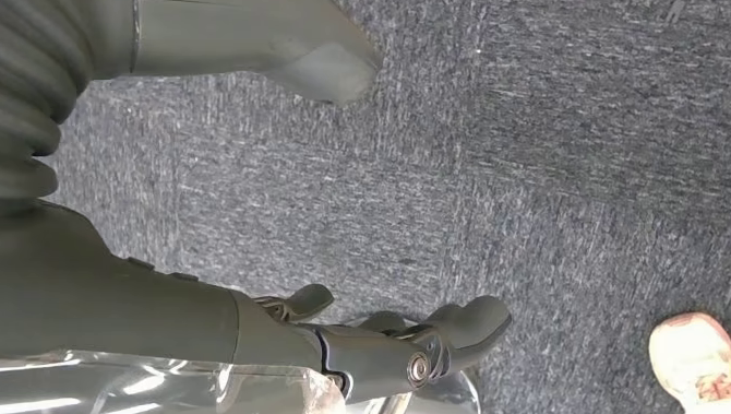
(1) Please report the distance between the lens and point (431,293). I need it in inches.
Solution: 30.7 inches
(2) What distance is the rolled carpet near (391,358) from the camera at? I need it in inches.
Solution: not in frame
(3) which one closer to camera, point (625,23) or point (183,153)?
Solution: point (625,23)
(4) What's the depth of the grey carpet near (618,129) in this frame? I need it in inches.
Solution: 24.2 inches
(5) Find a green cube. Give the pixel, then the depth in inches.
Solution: not visible
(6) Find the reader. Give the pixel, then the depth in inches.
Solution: not found
